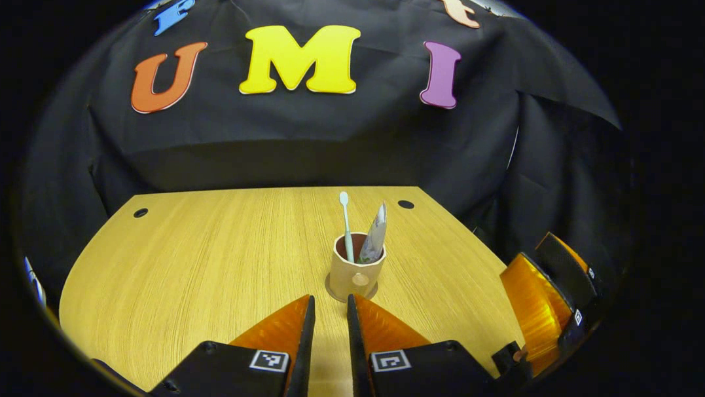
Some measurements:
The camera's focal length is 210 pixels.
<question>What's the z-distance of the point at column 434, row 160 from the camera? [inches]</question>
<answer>~27.5 in</answer>
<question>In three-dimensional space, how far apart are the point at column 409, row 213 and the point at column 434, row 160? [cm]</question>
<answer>~26.0 cm</answer>
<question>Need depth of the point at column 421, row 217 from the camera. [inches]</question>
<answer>~23.0 in</answer>
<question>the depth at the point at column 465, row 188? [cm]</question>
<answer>~79.2 cm</answer>
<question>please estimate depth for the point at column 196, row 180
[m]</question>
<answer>~0.537 m</answer>
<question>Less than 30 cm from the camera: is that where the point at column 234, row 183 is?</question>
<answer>No</answer>
